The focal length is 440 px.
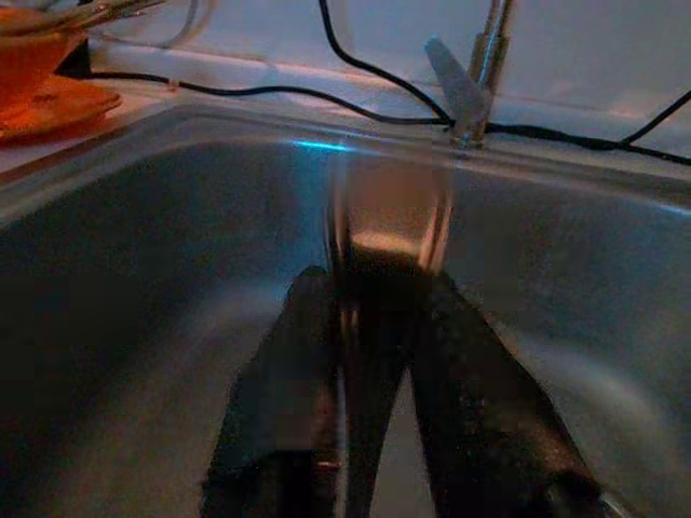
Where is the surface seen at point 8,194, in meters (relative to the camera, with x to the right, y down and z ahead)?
(-0.177, -0.031, 0.229)

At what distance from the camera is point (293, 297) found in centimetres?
8.0

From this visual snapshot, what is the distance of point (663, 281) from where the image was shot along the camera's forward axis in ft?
1.07

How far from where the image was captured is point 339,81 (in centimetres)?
42.1

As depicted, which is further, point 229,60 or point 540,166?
point 229,60

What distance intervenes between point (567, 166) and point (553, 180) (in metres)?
0.03

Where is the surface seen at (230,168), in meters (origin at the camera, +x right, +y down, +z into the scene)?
(-0.092, -0.070, 0.356)

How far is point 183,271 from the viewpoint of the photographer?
1.159 feet

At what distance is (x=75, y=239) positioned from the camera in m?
0.25

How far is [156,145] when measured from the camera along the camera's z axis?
0.32 m

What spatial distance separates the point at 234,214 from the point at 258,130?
0.247ft

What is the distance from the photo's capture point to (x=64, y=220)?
24.3 centimetres

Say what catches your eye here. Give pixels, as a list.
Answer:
- thin metal utensil (388, 227)

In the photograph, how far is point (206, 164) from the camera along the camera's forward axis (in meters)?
0.34

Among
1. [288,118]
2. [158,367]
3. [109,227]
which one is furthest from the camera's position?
[288,118]

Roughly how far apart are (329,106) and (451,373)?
401mm

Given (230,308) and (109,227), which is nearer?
(109,227)

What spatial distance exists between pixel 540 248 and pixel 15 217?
36.2 centimetres
